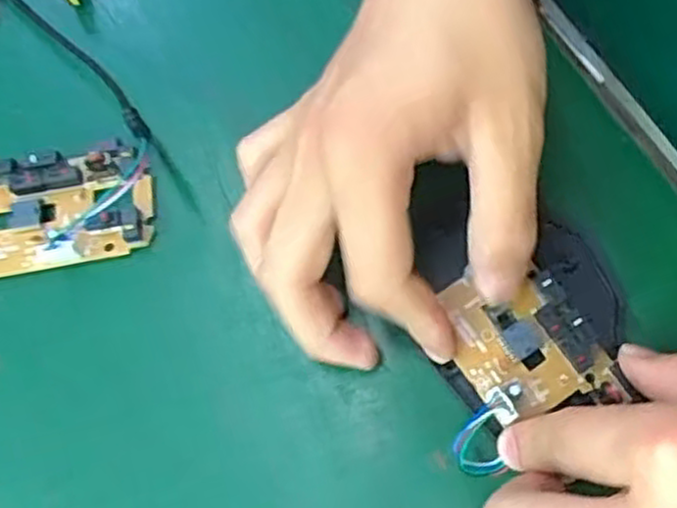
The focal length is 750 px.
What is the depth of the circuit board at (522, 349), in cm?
26.1
